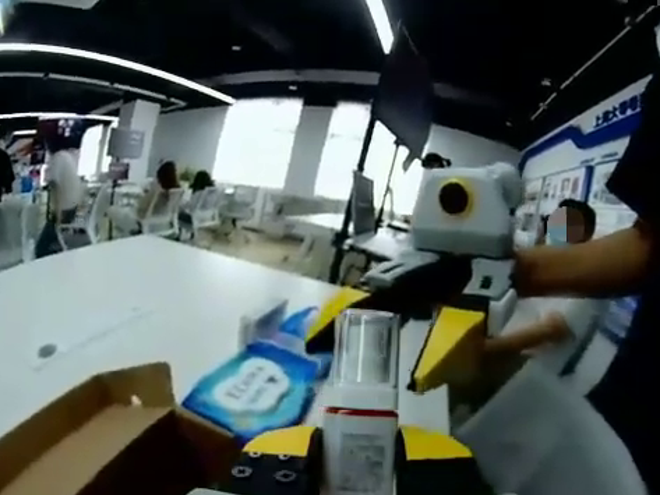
camera depth of pixel 468,94 - 124.2 inches
nearer item, pixel 136,385 vs pixel 290,452 - pixel 290,452
point-to-point distance pixel 290,452–pixel 309,91 - 204.2 inches
pixel 177,279 distance from viewpoint - 27.2 inches
pixel 546,463 depth - 6.8 inches
camera-to-pixel 309,91 distance - 176.4 inches
range to pixel 473,152 - 151.5 inches
